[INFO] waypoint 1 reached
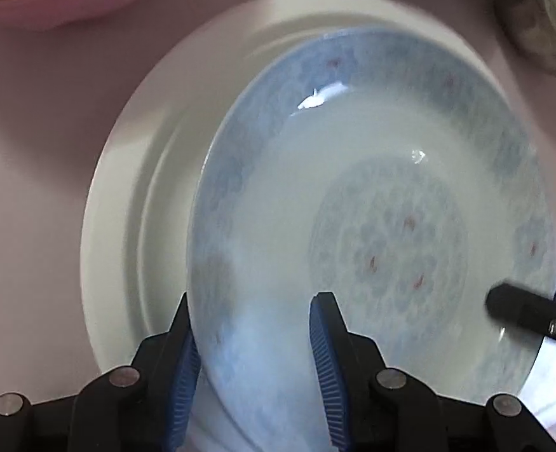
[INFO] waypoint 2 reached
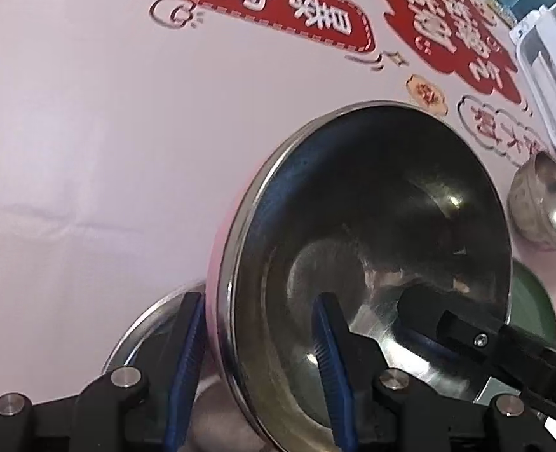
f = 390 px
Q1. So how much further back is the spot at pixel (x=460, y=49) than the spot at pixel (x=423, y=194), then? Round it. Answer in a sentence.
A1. Along the viewing axis, the spot at pixel (x=460, y=49) lies beyond the spot at pixel (x=423, y=194) by 31 cm.

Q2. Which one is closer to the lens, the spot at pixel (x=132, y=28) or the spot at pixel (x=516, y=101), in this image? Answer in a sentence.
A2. Of the spot at pixel (x=132, y=28) and the spot at pixel (x=516, y=101), the shallower in depth is the spot at pixel (x=132, y=28).

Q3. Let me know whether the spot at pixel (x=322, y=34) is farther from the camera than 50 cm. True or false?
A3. false

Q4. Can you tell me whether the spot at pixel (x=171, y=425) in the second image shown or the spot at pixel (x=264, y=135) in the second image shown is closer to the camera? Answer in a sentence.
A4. For the spot at pixel (x=171, y=425) in the second image shown versus the spot at pixel (x=264, y=135) in the second image shown, closer to the camera is the spot at pixel (x=171, y=425) in the second image shown.

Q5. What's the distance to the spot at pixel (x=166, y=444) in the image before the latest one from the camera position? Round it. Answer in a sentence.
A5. The range from the camera to the spot at pixel (x=166, y=444) in the image before the latest one is 6 cm.

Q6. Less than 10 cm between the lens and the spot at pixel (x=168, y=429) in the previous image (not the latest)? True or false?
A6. true

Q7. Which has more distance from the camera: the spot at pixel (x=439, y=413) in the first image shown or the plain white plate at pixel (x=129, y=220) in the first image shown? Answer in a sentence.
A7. Between the spot at pixel (x=439, y=413) in the first image shown and the plain white plate at pixel (x=129, y=220) in the first image shown, the one that lies farther from the camera is the plain white plate at pixel (x=129, y=220) in the first image shown.

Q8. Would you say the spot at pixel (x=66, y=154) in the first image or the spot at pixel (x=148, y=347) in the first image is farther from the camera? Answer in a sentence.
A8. Given the spot at pixel (x=66, y=154) in the first image and the spot at pixel (x=148, y=347) in the first image, the farther one from the lens is the spot at pixel (x=66, y=154) in the first image.

